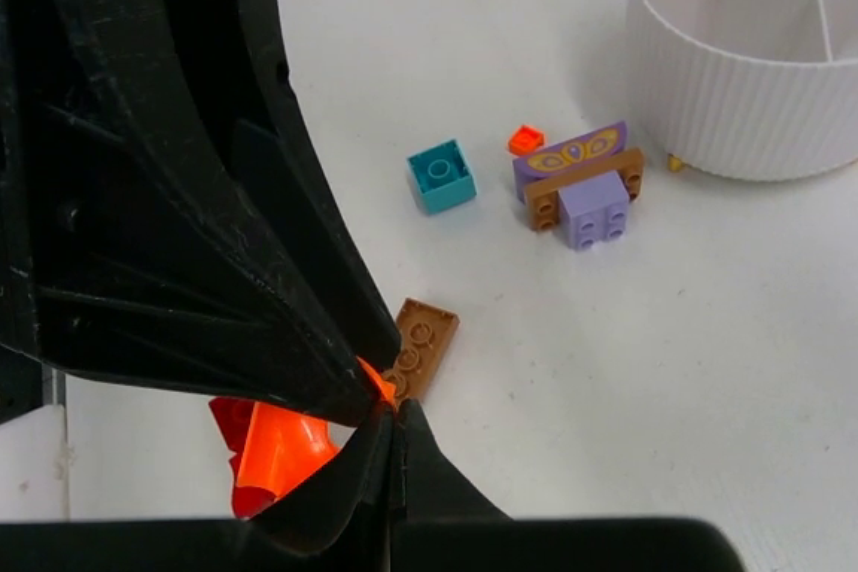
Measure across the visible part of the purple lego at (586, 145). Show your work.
Actual size ~ 6.5 cm
Opposite edges: (515, 181), (626, 126)
Size in the image = sqrt((626 - 515)**2 + (181 - 126)**2) = 124 px
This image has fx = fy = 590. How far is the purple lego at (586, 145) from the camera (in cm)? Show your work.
Distance = focal length * actual size / size in the image = 590 * 6.5 / 124 = 30.9 cm
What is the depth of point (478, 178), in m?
0.361
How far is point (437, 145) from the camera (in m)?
0.379
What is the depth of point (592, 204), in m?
0.300
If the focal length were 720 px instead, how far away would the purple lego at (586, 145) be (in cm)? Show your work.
Distance = focal length * actual size / size in the image = 720 * 6.5 / 124 = 37.7 cm
